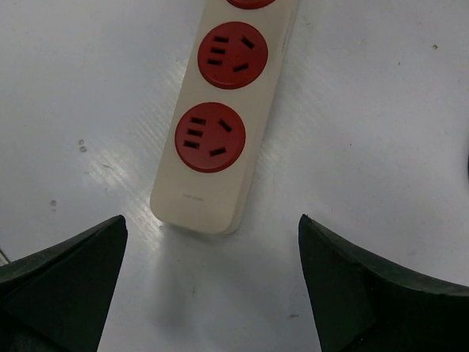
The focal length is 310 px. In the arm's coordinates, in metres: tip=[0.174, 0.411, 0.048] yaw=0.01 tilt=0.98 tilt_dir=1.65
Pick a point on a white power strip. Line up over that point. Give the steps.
White power strip: at (196, 198)
Spot straight below the gripper: (212, 225)
Offset right in the image ≈ -0.009 m
Offset up in the image ≈ 0.014 m
Image right, in the arm's axes = (cos(yaw), sin(yaw)) = (cos(0.01), sin(0.01)) = (1.000, 0.010)
Image up, in the arm's axes = (-sin(yaw), cos(yaw)) = (-0.010, 1.000)
Move = offset right · image right + offset up · image up = -0.009 · (1.000, 0.010) + 0.014 · (-0.010, 1.000) = (-0.009, 0.014) m
Goal = tip + move = (0.174, 0.411) + (-0.009, 0.014) = (0.165, 0.425) m
Distance to move = √((-0.009)² + 0.014²) = 0.017 m
Already lined up (within 0.02 m)? 0.017 < 0.02, so yes
